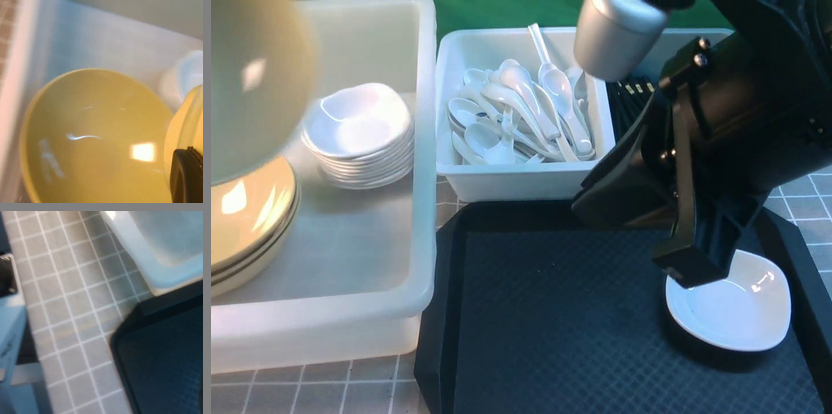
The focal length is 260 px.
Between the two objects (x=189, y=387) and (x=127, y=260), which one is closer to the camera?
(x=189, y=387)

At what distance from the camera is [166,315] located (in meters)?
0.423

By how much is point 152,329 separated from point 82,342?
0.393 feet

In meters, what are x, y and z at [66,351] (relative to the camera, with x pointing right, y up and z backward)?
(-0.057, -0.066, -0.438)

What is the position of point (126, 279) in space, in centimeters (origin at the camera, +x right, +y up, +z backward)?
(4.6, 6.0, -46.8)

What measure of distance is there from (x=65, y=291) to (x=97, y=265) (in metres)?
0.077

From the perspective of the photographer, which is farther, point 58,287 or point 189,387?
point 58,287

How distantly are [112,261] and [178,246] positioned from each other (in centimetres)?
12.9

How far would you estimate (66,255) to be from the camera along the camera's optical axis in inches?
19.87

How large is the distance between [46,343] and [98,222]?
25.9 cm

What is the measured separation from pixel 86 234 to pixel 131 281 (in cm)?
13.6

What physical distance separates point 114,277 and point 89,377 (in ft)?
0.606

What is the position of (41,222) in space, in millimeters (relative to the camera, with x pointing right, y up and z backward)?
(-118, 181, -541)

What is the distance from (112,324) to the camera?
1.451 ft

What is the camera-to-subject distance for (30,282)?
495 mm

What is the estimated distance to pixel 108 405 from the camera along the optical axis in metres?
0.399

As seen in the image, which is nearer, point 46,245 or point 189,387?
point 189,387

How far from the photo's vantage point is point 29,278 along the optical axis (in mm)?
498

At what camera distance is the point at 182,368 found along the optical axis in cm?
39.7

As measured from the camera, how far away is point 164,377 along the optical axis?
15.60 inches

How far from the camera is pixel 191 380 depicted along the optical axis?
38.9 centimetres
